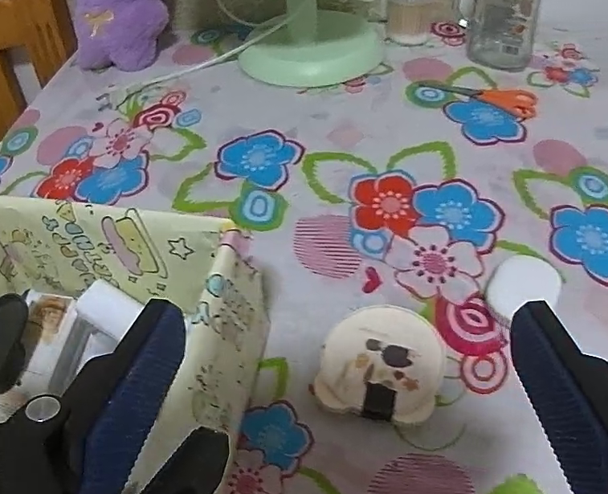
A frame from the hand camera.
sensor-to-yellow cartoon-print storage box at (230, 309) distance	0.233 m.
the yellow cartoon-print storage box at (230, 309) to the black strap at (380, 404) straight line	0.101 m.
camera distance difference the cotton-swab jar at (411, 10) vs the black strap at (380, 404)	0.262 m.
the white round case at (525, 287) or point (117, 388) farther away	The white round case at (525, 287).
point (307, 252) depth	0.355 m.
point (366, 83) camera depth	0.502 m.
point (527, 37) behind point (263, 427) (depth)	0.195 m.
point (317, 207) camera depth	0.383 m.
